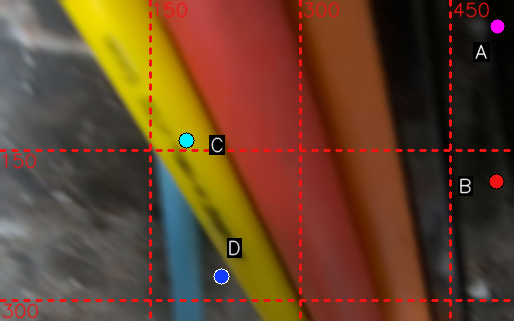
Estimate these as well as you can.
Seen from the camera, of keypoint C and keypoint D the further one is keypoint D.
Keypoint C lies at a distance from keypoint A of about 0.052 metres.
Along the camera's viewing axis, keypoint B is 0.091 metres out.
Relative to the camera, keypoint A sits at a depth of 0.073 metres.
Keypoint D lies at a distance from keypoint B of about 0.058 metres.
